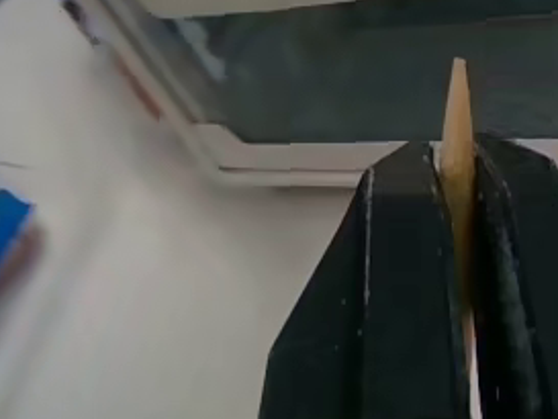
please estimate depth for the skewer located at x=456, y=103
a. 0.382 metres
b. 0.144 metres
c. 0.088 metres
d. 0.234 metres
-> c. 0.088 metres
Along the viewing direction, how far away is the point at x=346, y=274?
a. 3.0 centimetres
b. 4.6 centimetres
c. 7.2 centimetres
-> c. 7.2 centimetres
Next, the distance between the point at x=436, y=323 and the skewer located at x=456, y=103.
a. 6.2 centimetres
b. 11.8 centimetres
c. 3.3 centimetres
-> c. 3.3 centimetres
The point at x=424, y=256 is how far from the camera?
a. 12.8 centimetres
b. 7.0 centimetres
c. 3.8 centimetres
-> b. 7.0 centimetres
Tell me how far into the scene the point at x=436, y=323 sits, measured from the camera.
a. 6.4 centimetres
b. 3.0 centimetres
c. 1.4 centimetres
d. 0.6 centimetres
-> a. 6.4 centimetres
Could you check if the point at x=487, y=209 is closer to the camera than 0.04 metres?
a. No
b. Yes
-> a. No
